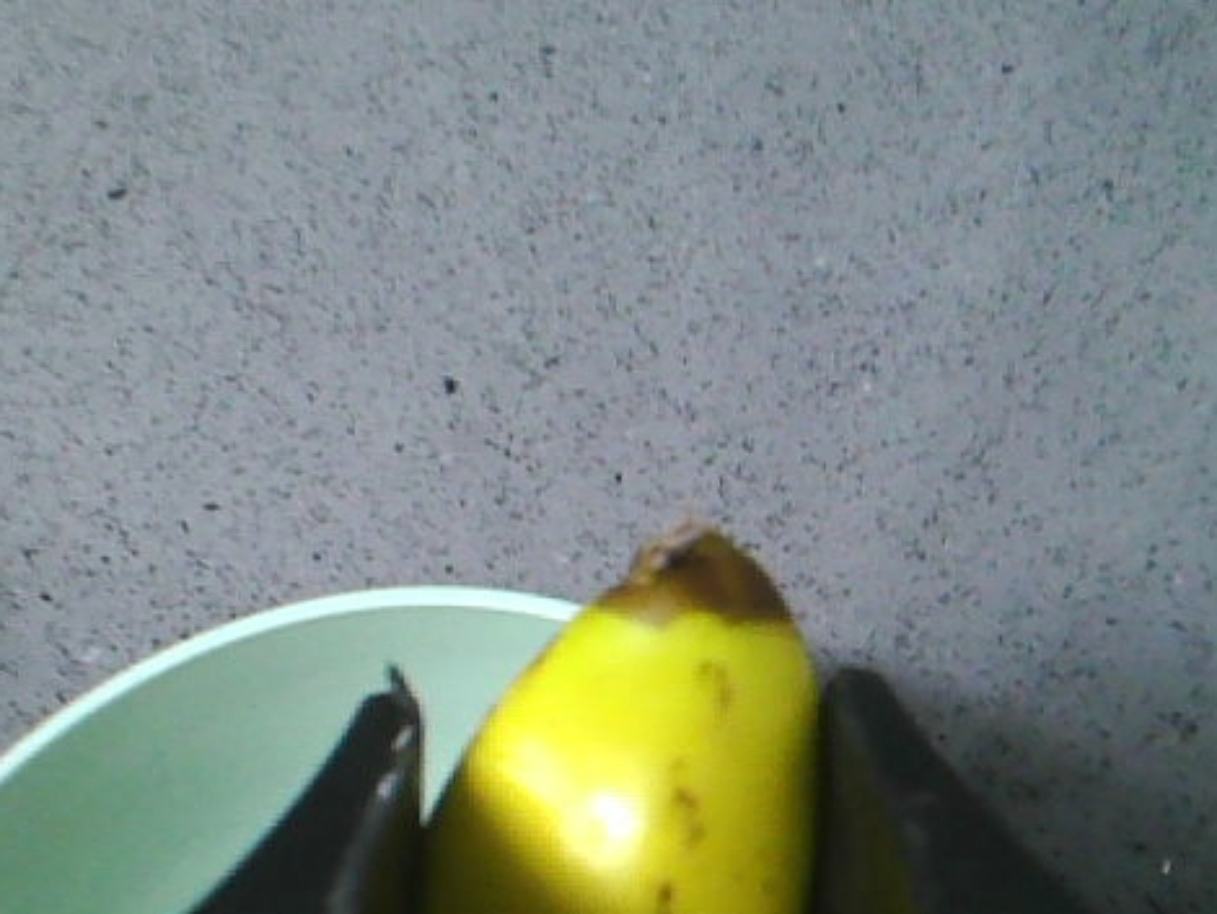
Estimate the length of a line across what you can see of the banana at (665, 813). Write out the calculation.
True size: about 2.8 cm
Edge pixels: (446, 789), (811, 829)
Apparent size = sqrt((811 - 446)^2 + (829 - 789)^2) = 367 px
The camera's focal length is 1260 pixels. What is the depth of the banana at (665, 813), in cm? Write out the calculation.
Depth = focal length * true size / apparent size = 1260 * 2.8 / 367 = 9.6 cm
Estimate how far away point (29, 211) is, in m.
0.383
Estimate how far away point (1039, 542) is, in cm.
30.6
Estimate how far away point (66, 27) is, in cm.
41.6
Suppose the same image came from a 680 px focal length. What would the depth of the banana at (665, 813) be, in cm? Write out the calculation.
Depth = focal length * true size / apparent size = 680 * 2.8 / 367 = 5.2 cm
